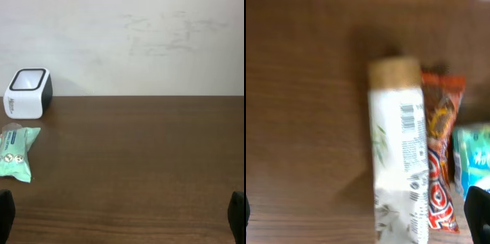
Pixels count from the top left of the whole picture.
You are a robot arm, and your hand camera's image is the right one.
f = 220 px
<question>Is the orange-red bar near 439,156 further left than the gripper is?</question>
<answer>No</answer>
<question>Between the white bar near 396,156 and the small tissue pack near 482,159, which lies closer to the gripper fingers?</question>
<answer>white bar</answer>
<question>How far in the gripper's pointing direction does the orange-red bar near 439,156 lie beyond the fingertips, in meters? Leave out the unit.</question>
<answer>0.11</answer>
